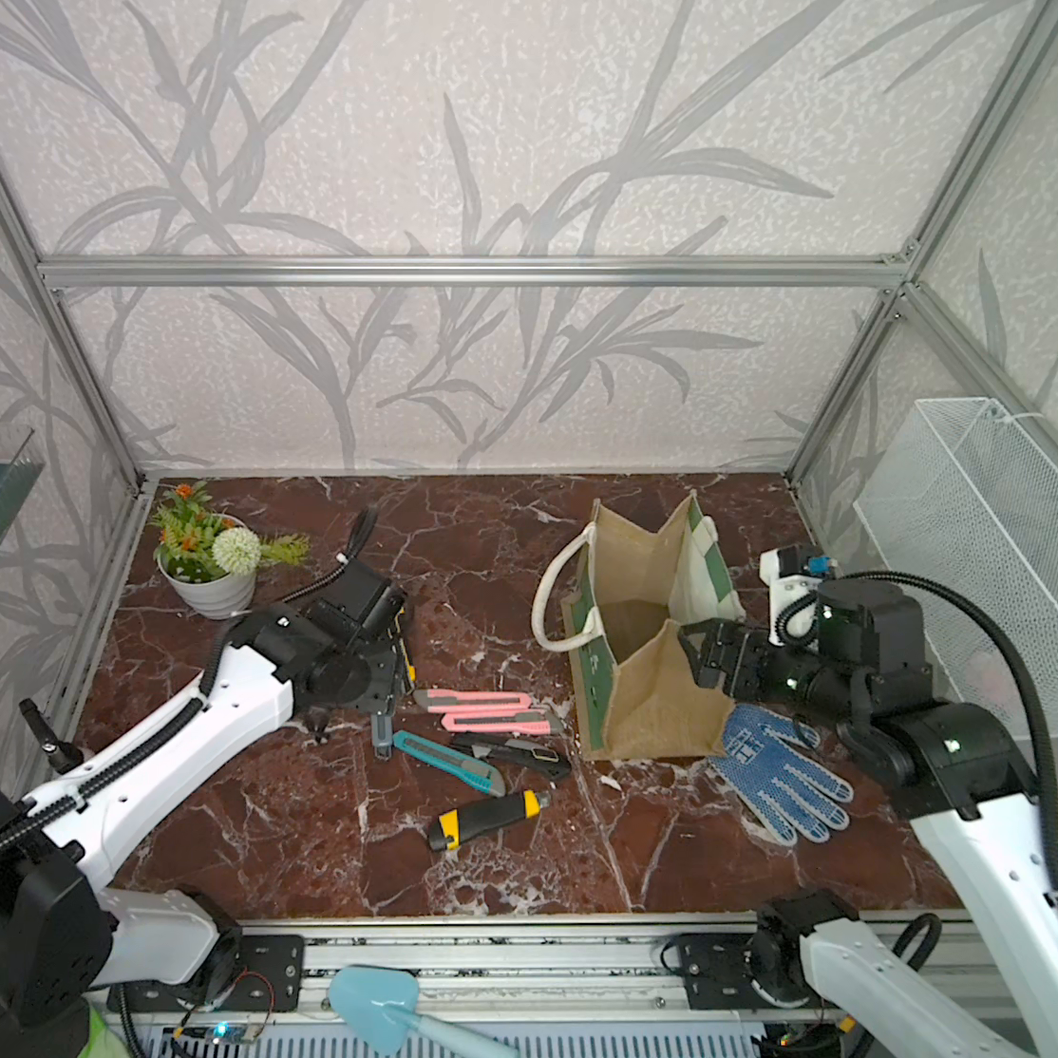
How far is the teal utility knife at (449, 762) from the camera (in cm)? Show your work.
Endpoints: (392, 738), (506, 787)
Physical span ≈ 16.0 cm
Span in the image = sqrt((506 - 392)^2 + (787 - 738)^2) = 124 px
Focal length ≈ 700 px
Depth = focal length * physical span / span in the image = 700 * 16.0 / 124 = 90.3 cm
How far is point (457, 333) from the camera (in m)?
1.066
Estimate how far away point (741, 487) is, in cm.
122.0
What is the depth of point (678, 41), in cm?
77.6
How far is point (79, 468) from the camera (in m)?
1.115
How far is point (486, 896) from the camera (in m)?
0.801
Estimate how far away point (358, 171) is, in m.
0.884
